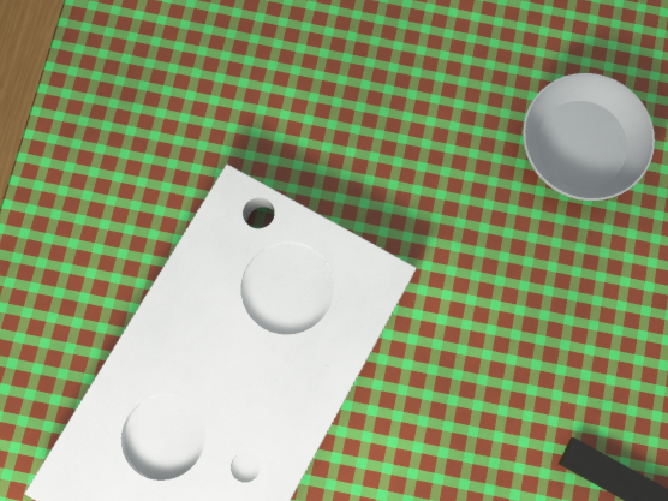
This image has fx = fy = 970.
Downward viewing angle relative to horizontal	80 deg
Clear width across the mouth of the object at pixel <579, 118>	80 millimetres
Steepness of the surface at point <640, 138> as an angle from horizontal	57 deg
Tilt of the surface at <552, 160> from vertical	90 deg
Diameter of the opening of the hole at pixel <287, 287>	55 millimetres
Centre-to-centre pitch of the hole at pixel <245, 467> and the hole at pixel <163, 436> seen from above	49 millimetres
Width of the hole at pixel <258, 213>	19 millimetres
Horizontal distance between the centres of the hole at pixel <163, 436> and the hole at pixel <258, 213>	138 millimetres
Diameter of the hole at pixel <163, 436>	47 millimetres
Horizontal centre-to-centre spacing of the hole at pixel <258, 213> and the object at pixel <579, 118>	208 millimetres
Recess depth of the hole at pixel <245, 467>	4 millimetres
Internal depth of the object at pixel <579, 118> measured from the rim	19 millimetres
